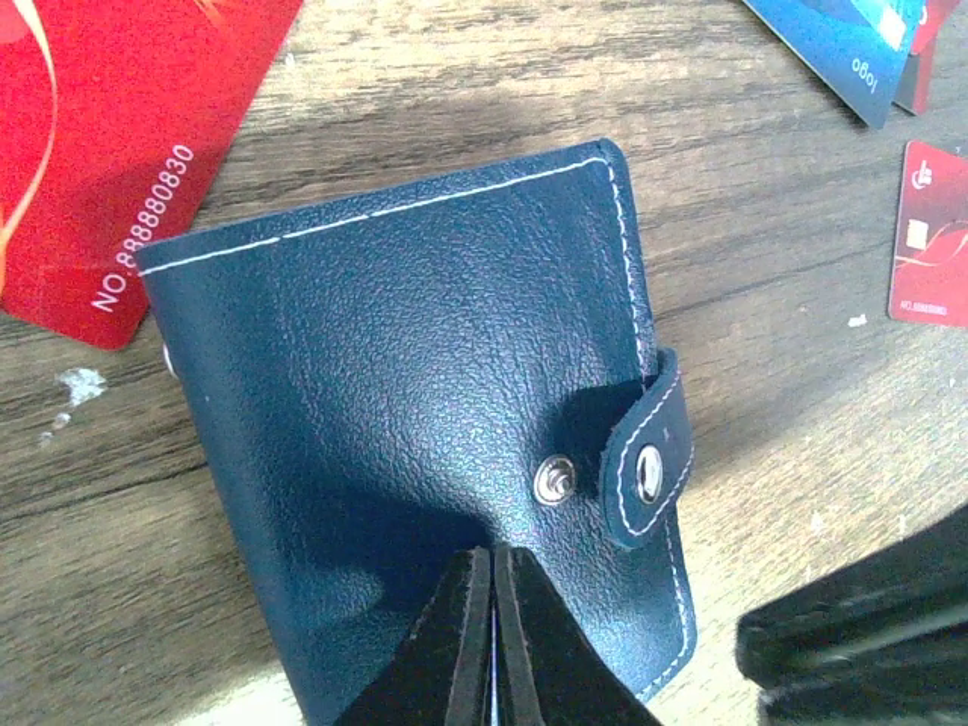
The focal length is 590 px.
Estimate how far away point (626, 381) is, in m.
0.10
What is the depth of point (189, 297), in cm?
7.5
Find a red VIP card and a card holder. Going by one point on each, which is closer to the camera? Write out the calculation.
Red VIP card: at (929, 291), depth ≈ 19.0 cm
Card holder: at (425, 371), depth ≈ 8.7 cm
Comparison: 8.7 < 19.0
Closer to the camera: card holder
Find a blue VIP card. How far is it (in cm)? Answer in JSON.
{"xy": [855, 41], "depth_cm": 15.8}
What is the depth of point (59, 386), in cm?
8.4
